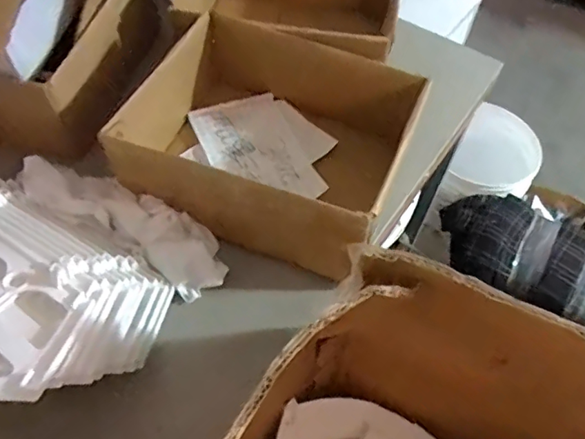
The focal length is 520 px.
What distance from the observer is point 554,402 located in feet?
1.982

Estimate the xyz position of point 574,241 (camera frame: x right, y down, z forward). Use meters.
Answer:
(0.526, 0.040, 0.952)

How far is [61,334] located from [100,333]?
0.039 metres

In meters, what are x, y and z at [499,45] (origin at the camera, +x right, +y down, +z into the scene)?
(0.910, -0.764, 2.228)

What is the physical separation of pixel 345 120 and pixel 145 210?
0.282 meters

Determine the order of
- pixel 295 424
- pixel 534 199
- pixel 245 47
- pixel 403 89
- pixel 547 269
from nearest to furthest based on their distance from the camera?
pixel 295 424
pixel 403 89
pixel 245 47
pixel 547 269
pixel 534 199

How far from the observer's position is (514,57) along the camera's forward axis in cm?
218.3

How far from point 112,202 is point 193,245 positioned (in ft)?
0.391

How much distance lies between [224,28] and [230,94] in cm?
9.9

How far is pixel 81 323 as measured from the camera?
466mm

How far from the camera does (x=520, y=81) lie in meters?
1.961

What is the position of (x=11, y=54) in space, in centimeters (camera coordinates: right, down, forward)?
(-31.0, -18.2, 57.2)

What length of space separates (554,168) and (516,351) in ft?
4.161

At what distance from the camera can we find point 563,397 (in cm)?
59.9

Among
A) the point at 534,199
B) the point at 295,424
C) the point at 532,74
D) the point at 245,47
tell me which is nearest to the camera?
the point at 295,424

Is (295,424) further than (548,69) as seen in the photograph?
No

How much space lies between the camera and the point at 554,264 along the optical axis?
920mm

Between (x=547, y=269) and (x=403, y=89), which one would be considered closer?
(x=403, y=89)

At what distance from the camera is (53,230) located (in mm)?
619

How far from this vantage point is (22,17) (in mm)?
552

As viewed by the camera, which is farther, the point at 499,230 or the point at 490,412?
the point at 499,230

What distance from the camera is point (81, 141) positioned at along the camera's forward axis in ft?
2.443

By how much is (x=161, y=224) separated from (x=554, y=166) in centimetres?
150.1
